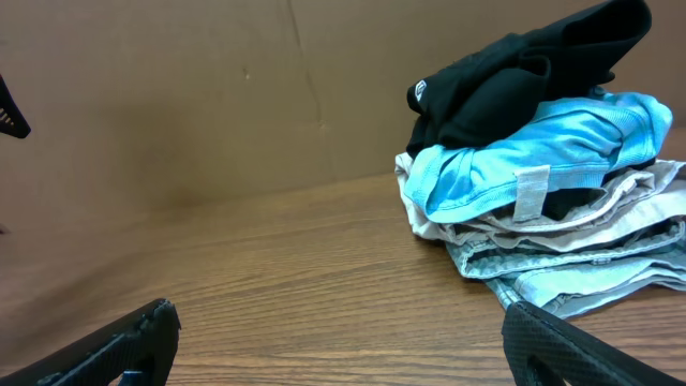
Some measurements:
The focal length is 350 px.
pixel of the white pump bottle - no white pump bottle in this image
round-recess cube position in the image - round-recess cube not found
